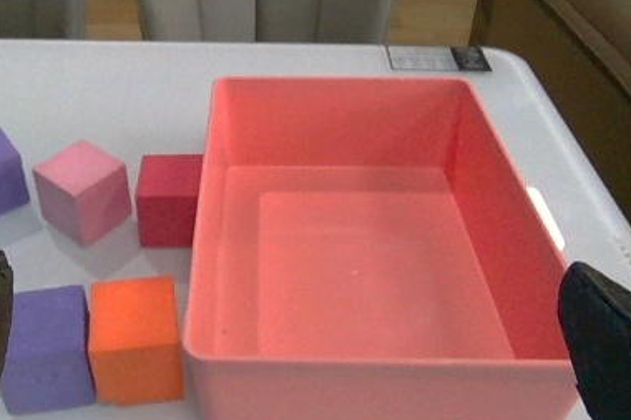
Report the horizontal and vertical correction that brings the gripper in line with the purple foam cube near 48,366. [inches] Answer in a sentence.
Answer:
Getting the TCP in line with the purple foam cube near 48,366 takes 5.0 inches left and 10.9 inches down.
In the approach direction, what's the distance between the fingertips and the purple foam cube near 48,366? [inches] Answer in a sentence.
Answer:
Only counting the approach direction, the purple foam cube near 48,366 is forward of the fingertip plane by 8.6 inches.
